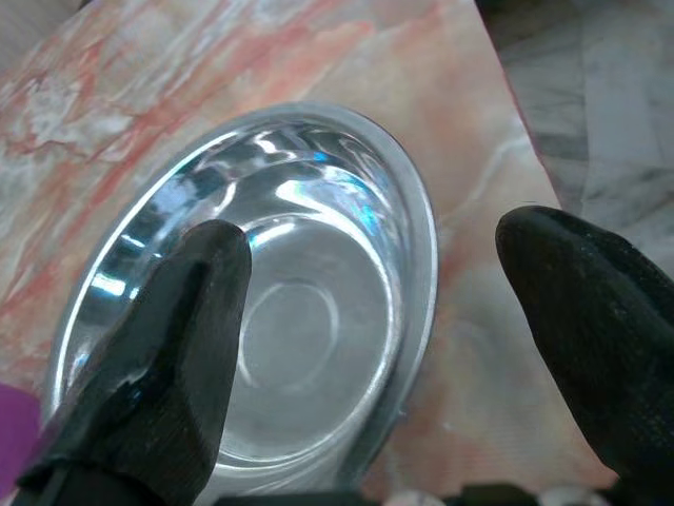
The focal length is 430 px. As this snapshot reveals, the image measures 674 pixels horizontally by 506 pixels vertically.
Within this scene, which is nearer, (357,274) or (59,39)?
(357,274)

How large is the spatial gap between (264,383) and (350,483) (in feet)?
0.22

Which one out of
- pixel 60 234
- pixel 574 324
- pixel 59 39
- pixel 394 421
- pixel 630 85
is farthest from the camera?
pixel 630 85

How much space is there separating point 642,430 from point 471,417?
5.8 centimetres

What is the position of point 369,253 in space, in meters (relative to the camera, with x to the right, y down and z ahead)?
(0.014, 0.002, 0.159)

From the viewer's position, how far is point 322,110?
147 mm

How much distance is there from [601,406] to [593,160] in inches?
38.87

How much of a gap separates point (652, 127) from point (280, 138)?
1000 mm

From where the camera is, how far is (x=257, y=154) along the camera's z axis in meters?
0.17

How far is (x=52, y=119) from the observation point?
0.47 m

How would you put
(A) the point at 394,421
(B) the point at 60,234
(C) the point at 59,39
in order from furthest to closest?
(C) the point at 59,39, (B) the point at 60,234, (A) the point at 394,421

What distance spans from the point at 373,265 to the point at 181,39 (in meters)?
0.37

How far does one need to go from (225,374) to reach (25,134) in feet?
1.84

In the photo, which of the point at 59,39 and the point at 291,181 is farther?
the point at 59,39

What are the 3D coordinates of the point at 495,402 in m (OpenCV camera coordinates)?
(0.045, 0.042, 0.113)

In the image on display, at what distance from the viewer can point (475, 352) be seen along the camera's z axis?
0.400 feet

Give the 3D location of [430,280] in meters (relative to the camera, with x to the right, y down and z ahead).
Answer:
(0.025, 0.008, 0.103)

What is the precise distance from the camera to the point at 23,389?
235 millimetres

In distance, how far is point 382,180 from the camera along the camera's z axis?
138 mm

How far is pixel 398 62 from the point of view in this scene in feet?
0.70

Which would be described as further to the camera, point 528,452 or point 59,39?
point 59,39

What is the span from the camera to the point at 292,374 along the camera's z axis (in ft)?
0.49

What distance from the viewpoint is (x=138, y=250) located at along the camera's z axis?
182 millimetres
